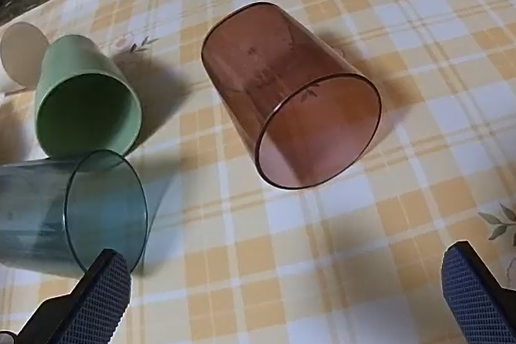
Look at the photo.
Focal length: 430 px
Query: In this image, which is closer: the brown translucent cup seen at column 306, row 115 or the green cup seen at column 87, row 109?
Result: Looks like the brown translucent cup.
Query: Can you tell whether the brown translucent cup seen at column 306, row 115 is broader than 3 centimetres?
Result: Yes.
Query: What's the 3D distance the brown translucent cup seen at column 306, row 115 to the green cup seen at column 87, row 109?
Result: roughly 18.1 centimetres
